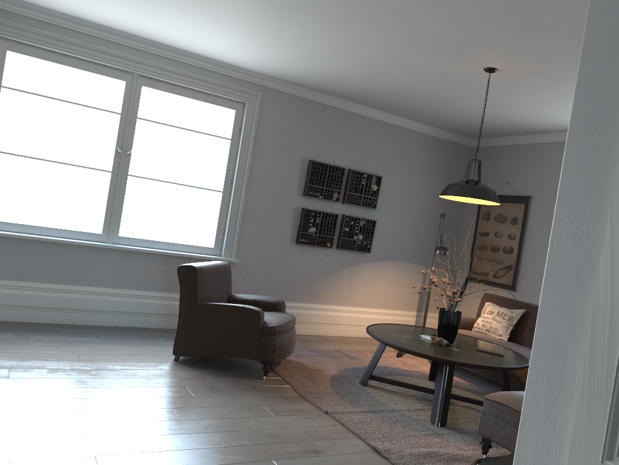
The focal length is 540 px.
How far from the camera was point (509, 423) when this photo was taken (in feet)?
10.3

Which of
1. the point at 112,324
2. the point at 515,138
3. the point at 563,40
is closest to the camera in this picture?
the point at 563,40

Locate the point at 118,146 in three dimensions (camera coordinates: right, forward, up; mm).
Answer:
(-1821, 5118, 783)

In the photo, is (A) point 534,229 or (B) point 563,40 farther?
(A) point 534,229

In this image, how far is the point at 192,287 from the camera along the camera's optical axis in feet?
14.1

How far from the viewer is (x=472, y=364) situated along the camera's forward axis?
12.2 feet

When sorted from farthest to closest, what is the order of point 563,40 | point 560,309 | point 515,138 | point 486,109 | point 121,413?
point 515,138 → point 486,109 → point 563,40 → point 121,413 → point 560,309

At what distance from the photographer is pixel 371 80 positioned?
521cm

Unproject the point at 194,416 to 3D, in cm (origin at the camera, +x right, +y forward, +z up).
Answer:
(-70, 327, -114)

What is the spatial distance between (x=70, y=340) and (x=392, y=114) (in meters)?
4.28

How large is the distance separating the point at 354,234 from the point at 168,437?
152 inches

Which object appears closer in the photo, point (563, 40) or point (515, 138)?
point (563, 40)

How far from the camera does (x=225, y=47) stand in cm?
490

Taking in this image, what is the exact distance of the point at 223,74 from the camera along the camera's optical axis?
5.52m

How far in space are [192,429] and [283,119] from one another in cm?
369

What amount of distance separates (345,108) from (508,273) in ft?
9.08

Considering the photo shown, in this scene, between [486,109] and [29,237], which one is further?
[486,109]

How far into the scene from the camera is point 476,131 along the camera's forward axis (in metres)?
6.66

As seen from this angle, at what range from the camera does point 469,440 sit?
3.59 metres

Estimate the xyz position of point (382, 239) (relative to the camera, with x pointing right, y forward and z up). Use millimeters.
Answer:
(915, 6678, -130)

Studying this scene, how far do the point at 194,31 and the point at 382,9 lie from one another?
1.83m

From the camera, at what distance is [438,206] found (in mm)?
7073

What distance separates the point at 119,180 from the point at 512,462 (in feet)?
14.0
